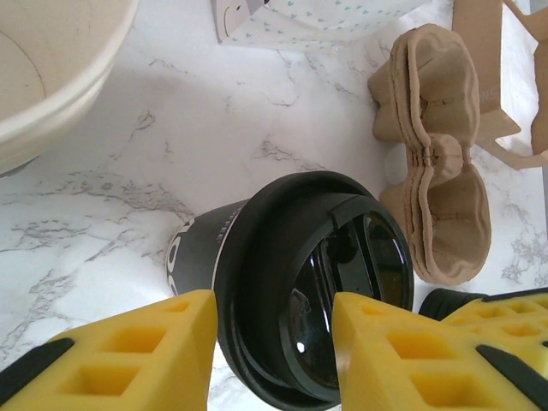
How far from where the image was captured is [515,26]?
47.2 centimetres

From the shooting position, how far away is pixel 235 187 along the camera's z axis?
0.753ft

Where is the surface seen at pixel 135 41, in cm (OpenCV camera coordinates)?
(-8.1, -9.6, 19.6)

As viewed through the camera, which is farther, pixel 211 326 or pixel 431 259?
pixel 431 259

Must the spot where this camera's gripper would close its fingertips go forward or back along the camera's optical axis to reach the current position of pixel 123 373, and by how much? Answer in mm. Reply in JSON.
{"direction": "back", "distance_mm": 37}

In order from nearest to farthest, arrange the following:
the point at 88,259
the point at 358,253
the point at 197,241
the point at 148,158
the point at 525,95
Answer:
the point at 358,253 < the point at 197,241 < the point at 88,259 < the point at 148,158 < the point at 525,95

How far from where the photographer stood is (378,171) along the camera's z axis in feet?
1.035

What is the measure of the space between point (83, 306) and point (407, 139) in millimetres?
251

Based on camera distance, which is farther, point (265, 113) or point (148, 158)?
point (265, 113)

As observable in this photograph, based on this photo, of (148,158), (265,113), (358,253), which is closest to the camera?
(358,253)

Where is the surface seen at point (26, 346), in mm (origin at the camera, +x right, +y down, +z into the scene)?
(-120, 69, 161)

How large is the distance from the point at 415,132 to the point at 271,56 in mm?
126

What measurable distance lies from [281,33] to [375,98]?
131 mm

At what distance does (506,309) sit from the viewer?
0.138m

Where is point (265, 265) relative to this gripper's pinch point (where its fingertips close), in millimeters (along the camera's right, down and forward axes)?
(-3, -12, 1)

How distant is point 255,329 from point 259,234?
27mm

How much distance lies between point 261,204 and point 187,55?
155 mm

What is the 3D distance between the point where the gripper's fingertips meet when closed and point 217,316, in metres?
0.018

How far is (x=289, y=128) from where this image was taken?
0.848 ft

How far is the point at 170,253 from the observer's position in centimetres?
18.9

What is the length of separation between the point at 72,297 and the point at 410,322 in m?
0.169

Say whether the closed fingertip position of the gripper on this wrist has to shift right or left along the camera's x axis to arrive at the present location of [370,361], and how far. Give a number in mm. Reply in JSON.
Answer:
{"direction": "right", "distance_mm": 17}

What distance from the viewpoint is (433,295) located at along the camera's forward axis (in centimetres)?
34.6

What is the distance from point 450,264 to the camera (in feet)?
0.931

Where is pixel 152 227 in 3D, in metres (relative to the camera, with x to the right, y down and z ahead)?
(-0.071, 0.014, 0.197)

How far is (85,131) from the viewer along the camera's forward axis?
7.07 inches

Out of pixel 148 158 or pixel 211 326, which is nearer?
pixel 211 326
